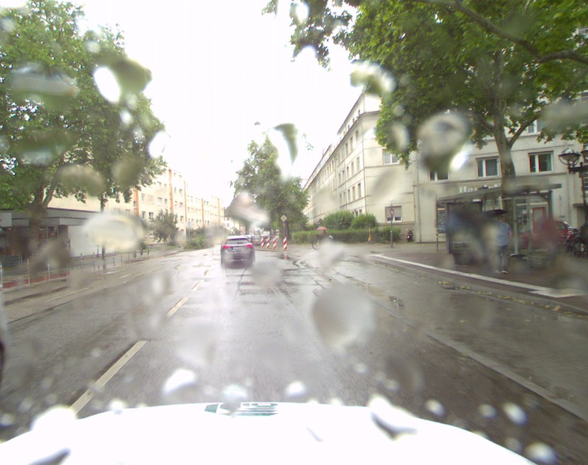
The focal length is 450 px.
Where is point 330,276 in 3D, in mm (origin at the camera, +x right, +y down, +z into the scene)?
(1187, 1519, 16205)

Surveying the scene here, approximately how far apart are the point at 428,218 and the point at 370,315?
3141 centimetres

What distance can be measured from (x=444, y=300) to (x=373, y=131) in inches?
343

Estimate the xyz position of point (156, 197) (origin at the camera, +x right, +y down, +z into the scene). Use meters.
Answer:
(-23.95, -6.00, 74.64)

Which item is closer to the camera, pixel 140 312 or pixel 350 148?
pixel 140 312

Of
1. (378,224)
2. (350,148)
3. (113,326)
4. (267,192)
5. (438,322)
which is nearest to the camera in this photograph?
(113,326)

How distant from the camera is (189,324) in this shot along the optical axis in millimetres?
7656

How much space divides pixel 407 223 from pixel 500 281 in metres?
35.8

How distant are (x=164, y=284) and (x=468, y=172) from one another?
98.8ft

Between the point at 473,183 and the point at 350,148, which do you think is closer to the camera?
the point at 473,183

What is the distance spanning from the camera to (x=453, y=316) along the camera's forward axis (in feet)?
28.0

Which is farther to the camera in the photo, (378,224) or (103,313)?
(378,224)

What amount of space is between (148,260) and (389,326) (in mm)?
40743

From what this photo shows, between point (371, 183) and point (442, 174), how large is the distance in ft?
23.8

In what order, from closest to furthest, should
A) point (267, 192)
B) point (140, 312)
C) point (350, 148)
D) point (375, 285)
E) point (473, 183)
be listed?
1. point (140, 312)
2. point (375, 285)
3. point (473, 183)
4. point (350, 148)
5. point (267, 192)

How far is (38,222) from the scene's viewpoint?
29.2m

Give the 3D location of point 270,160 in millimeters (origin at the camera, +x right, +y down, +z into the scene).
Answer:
(-3477, -9554, 60487)

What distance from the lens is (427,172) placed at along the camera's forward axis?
3870 centimetres

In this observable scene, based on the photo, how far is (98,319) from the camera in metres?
8.07

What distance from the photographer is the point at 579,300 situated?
29.8 feet

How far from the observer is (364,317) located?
8655 millimetres

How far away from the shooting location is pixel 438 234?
25055 mm

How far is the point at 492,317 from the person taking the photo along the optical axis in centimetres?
839
